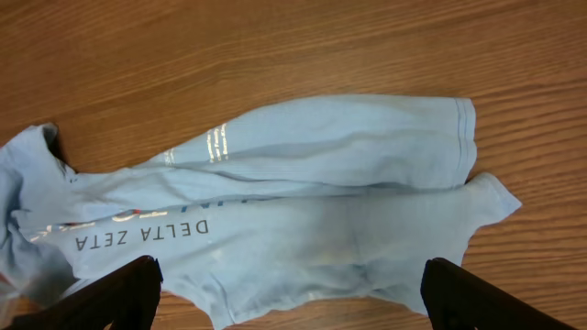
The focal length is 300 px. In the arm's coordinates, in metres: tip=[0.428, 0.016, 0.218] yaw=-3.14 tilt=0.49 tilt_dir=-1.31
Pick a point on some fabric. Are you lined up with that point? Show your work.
Fabric: pixel (300, 207)
Where the gripper would land: (320, 206)
Offset right in the picture ≈ -0.021 m
Offset up in the picture ≈ -0.002 m
Picture right, in the arm's axes = (cos(yaw), sin(yaw)) = (cos(-3.14), sin(-3.14)) = (-1.000, -0.002)
Picture up, in the arm's axes = (-sin(yaw), cos(yaw)) = (0.002, -1.000)
Move = offset right × picture right + offset up × picture up = -0.021 × (-1.000, -0.002) + (-0.002) × (0.002, -1.000) = (0.021, 0.002) m
New position = tip + move = (0.428, 0.016) + (0.021, 0.002) = (0.449, 0.018) m
Length of the move = √(0.021² + 0.002²) = 0.021 m
Lined up (within 0.02 m)? 0.021 ≥ 0.02, so no
